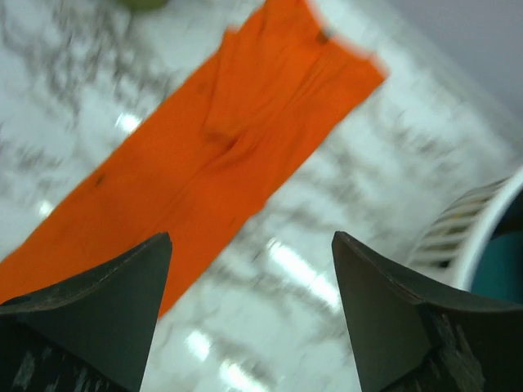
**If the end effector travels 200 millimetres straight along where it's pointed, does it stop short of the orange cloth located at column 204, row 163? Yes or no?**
Yes.

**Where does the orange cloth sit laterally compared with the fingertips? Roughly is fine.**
Left by 73 millimetres.

